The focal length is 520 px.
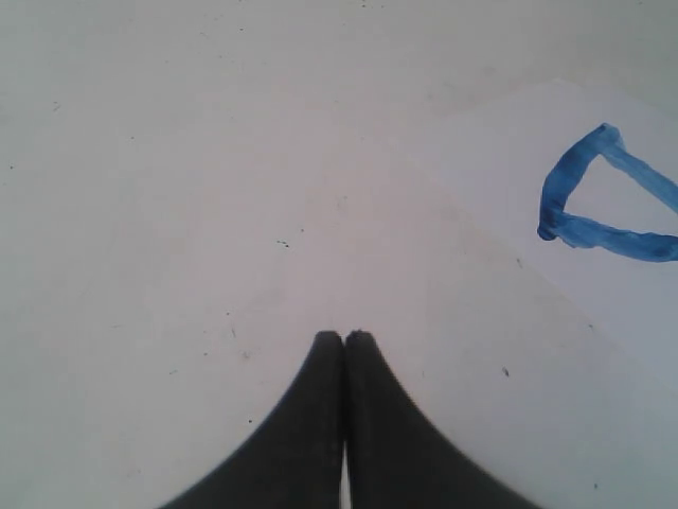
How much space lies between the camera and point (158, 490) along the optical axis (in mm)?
221

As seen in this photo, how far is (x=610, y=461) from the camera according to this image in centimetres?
23.1

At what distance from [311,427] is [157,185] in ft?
1.006

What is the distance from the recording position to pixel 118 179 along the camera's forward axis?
35.9 cm

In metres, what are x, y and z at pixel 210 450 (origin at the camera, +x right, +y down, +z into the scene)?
(-0.056, 0.097, 0.232)

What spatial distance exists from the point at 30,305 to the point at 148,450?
0.113 metres

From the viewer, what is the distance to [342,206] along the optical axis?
0.340 m

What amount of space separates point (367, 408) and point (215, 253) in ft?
0.784

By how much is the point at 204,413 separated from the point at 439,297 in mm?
135

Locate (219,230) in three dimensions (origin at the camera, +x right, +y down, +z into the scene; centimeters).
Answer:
(-7.3, 0.0, 32.4)

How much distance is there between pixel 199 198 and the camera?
1.130ft

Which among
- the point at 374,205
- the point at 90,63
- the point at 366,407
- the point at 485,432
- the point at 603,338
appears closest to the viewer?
the point at 366,407

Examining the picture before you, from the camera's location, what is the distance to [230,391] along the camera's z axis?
9.83 inches

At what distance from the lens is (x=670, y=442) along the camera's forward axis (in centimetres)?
23.6

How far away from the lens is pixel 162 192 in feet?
1.145

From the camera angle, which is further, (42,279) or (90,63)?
(90,63)

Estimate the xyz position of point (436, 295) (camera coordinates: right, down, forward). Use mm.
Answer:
(55, 36, 289)

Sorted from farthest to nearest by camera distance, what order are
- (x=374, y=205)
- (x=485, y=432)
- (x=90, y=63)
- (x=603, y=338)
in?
(x=90, y=63) → (x=374, y=205) → (x=603, y=338) → (x=485, y=432)

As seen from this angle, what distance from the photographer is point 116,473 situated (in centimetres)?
22.5

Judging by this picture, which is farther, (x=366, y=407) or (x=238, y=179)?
(x=238, y=179)

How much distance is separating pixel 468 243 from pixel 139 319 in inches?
7.58

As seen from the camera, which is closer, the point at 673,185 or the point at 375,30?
the point at 673,185

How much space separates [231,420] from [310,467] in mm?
188
